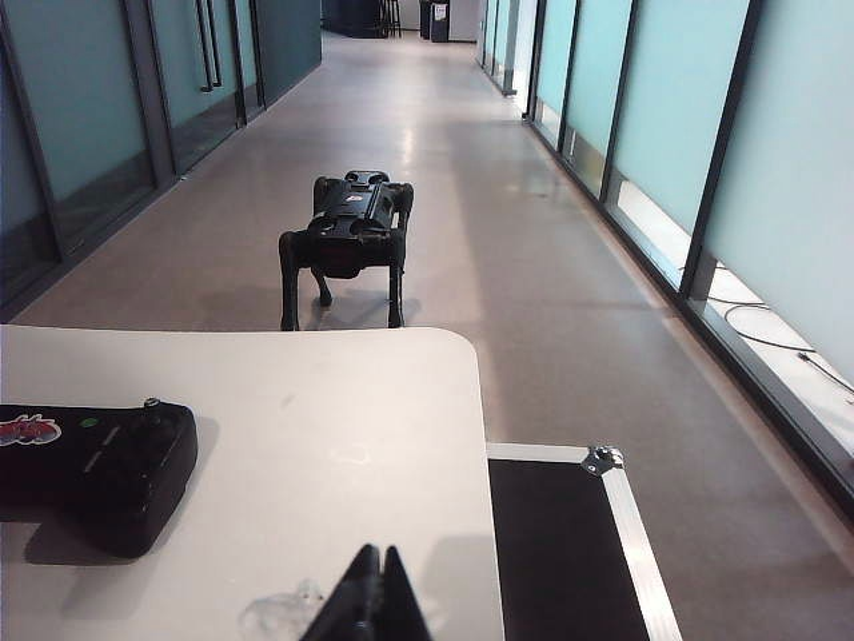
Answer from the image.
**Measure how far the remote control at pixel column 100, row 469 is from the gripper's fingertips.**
Close to 36.0 cm.

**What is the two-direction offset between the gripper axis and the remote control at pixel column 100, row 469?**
You'd move 20.7 cm left and 20.2 cm down.

